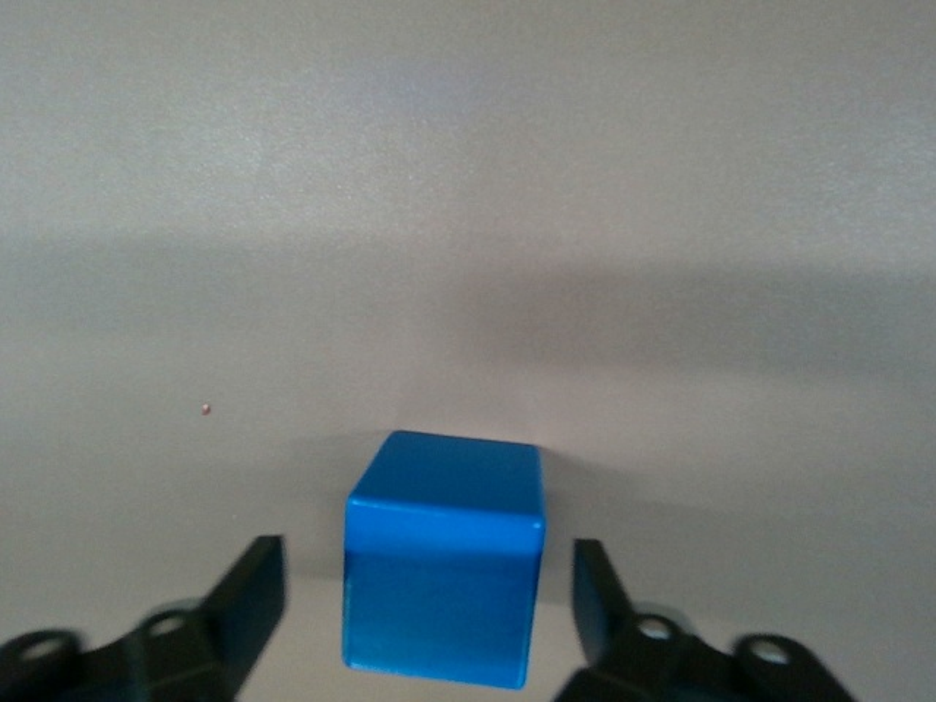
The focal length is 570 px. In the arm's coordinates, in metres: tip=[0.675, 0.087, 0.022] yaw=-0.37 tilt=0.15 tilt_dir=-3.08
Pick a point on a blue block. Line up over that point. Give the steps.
Blue block: pixel (443, 556)
Going straight down, the gripper lands at: (434, 559)
Error right in the picture ≈ 0.007 m
Error up in the picture ≈ 0.017 m
Picture right, in the arm's axes = (cos(yaw), sin(yaw)) = (cos(-0.37), sin(-0.37)) = (0.932, -0.362)
Picture up, in the arm's axes = (-sin(yaw), cos(yaw)) = (0.362, 0.932)
Move = error right × picture right + error up × picture up = 0.007 × (0.932, -0.362) + 0.017 × (0.362, 0.932) = (0.013, 0.013) m
New position = tip + move = (0.675, 0.087) + (0.013, 0.013) = (0.688, 0.100) m
Distance to move = √(0.013² + 0.013²) = 0.018 m
Lined up already (within 0.02 m)? 0.018 < 0.02, so yes
